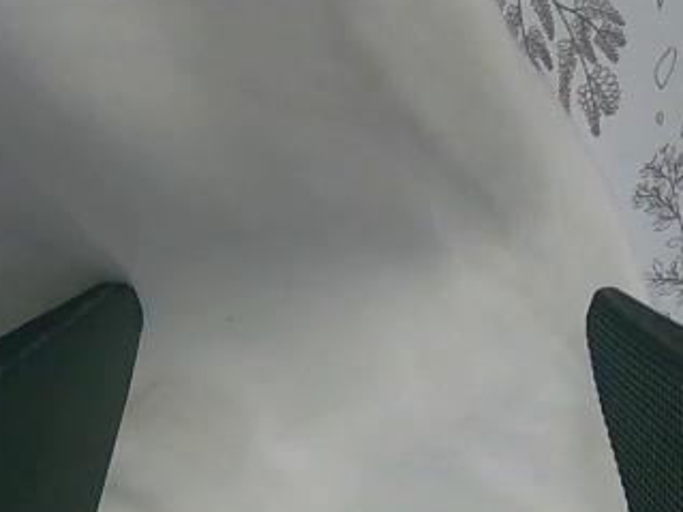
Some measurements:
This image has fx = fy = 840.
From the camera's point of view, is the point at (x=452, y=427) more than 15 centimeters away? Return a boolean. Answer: true
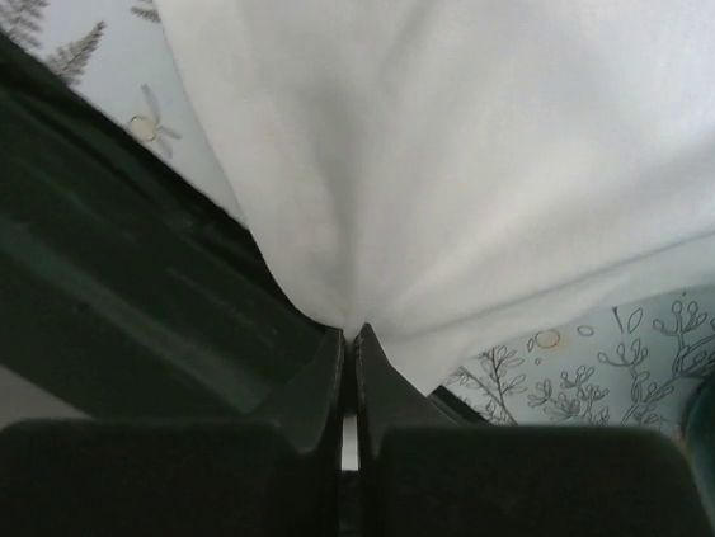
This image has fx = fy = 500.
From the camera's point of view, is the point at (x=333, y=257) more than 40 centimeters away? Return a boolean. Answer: false
